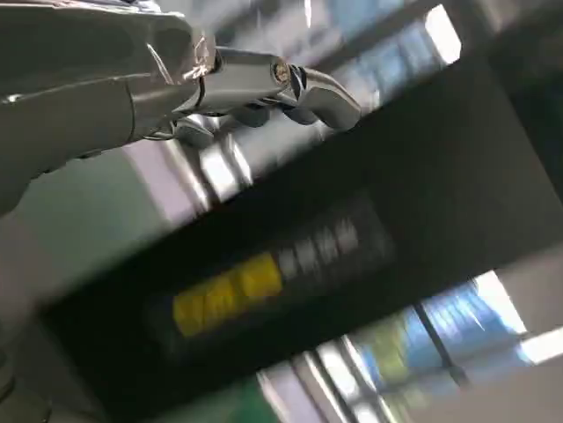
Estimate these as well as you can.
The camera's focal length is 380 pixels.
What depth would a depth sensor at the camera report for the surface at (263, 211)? 27.3 cm.
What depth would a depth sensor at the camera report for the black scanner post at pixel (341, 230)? 26.3 cm.
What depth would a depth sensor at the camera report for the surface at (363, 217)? 25.9 cm.
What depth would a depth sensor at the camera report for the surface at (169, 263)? 29.2 cm.
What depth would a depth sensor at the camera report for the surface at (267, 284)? 27.8 cm.
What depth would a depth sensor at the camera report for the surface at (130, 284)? 30.2 cm.
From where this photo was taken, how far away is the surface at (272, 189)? 27.0 cm.
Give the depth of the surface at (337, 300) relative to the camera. 27.0 cm.
